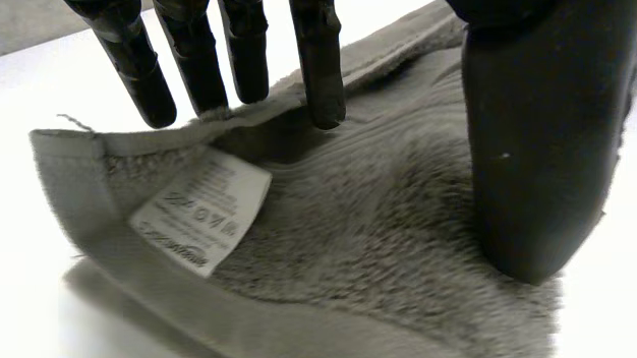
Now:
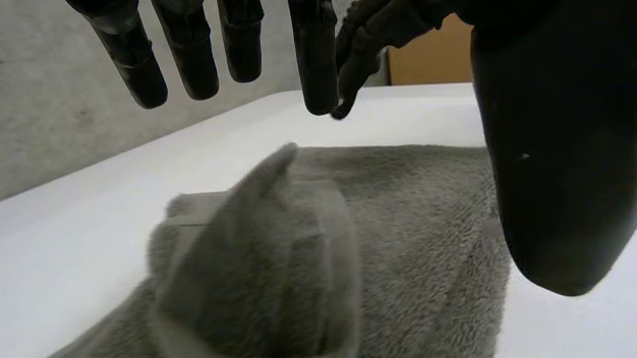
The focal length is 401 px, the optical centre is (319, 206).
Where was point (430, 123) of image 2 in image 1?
out of view
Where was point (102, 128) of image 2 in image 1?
out of view
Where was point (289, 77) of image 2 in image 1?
out of view
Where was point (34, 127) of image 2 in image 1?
out of view
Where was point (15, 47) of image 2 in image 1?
out of view
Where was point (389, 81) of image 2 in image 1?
out of view
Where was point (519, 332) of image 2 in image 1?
out of view
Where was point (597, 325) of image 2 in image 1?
out of view
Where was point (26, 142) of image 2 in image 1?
out of view
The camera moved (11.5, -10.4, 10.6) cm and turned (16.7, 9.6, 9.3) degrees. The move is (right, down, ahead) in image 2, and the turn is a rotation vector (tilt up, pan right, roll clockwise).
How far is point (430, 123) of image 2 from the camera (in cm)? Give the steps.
In image 1: out of view, so can't triangulate
Estimated depth ~ 49.6 cm
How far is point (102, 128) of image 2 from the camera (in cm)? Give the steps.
In image 1: out of view, so can't triangulate
Estimated depth ~ 63.5 cm
